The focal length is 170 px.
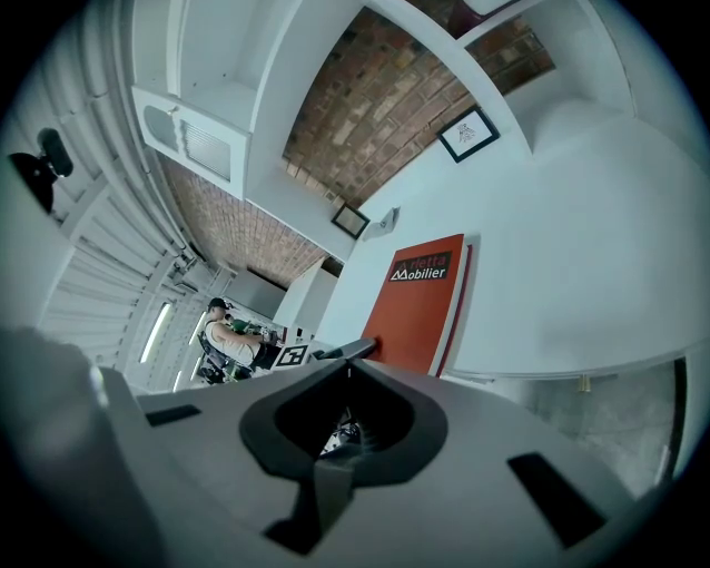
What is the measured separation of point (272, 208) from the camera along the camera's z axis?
23.62 inches

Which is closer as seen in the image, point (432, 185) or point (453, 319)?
point (453, 319)

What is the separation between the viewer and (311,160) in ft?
2.142

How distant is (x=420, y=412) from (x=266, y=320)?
2.597 meters

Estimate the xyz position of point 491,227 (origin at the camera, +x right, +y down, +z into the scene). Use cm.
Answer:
(23.9, -9.7, 24.0)

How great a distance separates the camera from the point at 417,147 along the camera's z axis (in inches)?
19.11

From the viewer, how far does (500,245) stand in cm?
21.5

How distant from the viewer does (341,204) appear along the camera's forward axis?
841mm

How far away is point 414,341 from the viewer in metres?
0.237

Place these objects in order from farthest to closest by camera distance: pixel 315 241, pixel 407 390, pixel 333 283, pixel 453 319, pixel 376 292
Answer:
1. pixel 333 283
2. pixel 315 241
3. pixel 376 292
4. pixel 453 319
5. pixel 407 390

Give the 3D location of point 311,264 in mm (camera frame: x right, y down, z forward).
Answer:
(-418, -185, 1566)

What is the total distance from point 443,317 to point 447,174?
461 mm

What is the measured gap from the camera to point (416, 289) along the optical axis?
280 millimetres

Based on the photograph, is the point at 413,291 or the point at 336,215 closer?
the point at 413,291

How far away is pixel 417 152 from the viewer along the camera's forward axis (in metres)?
0.500

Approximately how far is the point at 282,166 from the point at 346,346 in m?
0.892

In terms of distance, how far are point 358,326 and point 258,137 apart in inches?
23.78

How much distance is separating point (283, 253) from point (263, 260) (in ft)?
1.627

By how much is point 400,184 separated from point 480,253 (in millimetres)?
456

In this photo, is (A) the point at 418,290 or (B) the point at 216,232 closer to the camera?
(A) the point at 418,290

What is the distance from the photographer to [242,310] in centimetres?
211.0

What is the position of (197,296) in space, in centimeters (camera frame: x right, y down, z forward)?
(-375.1, 32.9, 314.5)

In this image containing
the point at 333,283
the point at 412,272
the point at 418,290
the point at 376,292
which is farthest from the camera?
the point at 333,283
